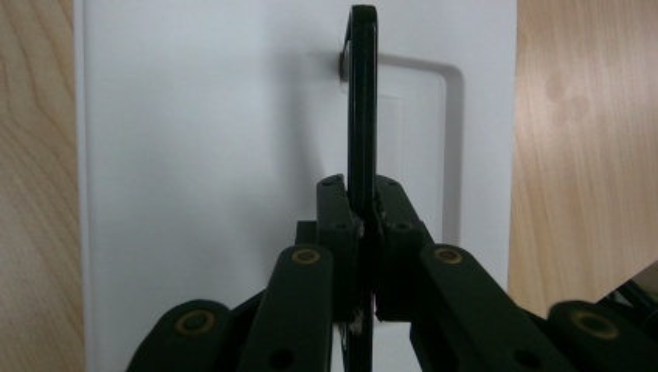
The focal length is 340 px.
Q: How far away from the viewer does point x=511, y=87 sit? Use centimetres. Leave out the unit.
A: 19.1
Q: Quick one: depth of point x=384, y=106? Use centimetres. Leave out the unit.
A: 16.5
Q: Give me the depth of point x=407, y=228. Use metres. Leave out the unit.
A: 0.078
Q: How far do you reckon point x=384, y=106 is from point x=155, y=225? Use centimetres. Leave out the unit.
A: 11.5
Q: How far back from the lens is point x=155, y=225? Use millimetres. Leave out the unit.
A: 133
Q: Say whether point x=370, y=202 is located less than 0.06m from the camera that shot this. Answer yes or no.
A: no
